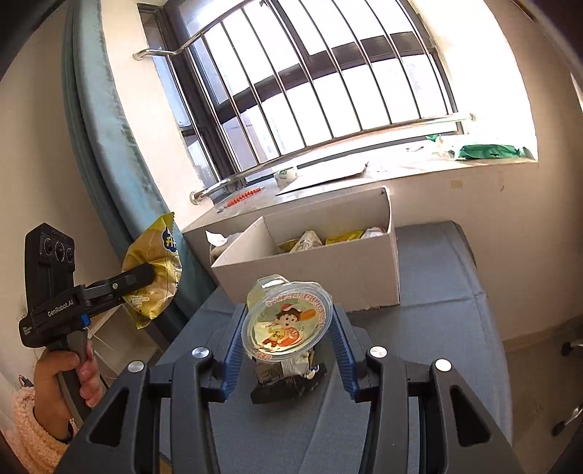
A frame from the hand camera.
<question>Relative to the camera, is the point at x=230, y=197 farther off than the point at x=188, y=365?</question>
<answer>Yep.</answer>
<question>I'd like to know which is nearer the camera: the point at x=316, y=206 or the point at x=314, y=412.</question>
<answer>point at x=314, y=412</answer>
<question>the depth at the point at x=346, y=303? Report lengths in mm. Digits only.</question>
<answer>319</answer>
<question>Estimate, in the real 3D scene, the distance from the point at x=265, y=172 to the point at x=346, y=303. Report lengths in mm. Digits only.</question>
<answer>977</answer>
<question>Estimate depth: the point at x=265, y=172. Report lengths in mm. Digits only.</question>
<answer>1134</answer>
